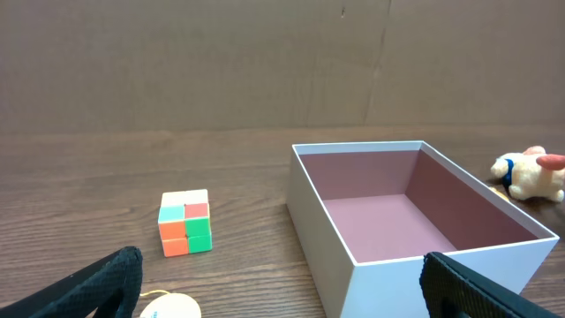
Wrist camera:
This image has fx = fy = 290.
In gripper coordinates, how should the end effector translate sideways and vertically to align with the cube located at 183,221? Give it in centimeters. left 9.9 and down 10.7
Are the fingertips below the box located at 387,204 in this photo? yes
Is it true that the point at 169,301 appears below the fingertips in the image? yes
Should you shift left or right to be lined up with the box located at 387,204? right
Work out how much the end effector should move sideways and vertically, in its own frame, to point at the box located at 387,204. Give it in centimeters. right 15.0 and down 16.8
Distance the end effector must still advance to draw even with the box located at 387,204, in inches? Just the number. 10.8
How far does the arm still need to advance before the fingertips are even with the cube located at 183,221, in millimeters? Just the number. 157
